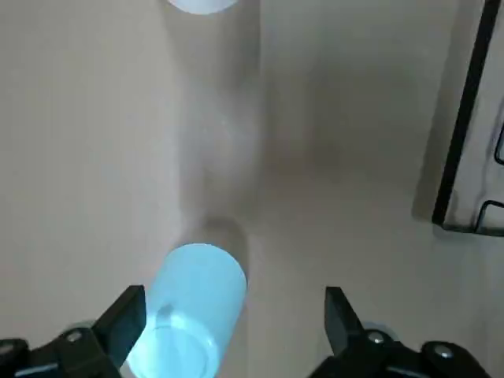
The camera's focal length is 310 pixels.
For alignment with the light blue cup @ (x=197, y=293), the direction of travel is left.
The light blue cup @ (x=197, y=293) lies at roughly 19.1 centimetres from the camera.
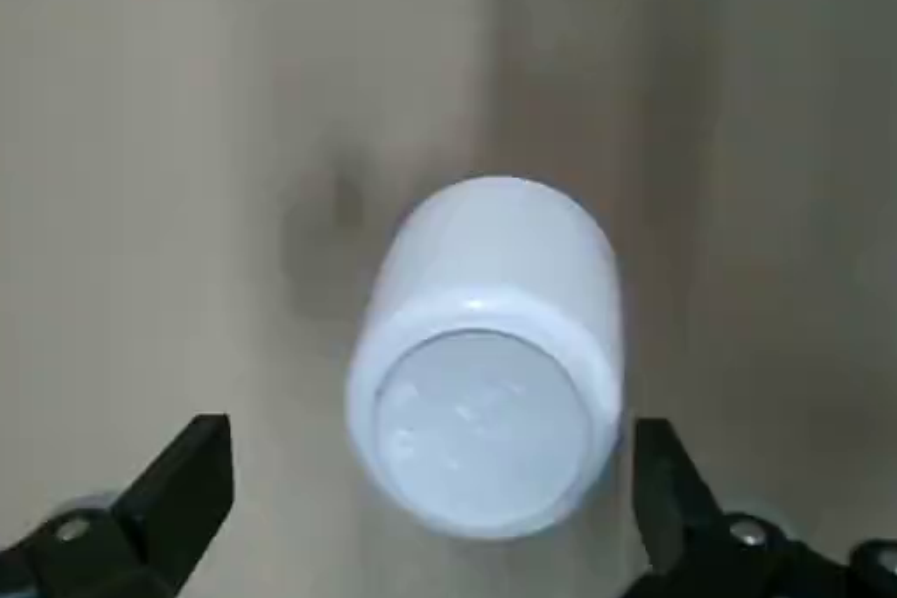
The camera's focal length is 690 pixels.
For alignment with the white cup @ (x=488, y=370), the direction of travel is right.
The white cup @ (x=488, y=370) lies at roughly 13.1 centimetres from the camera.
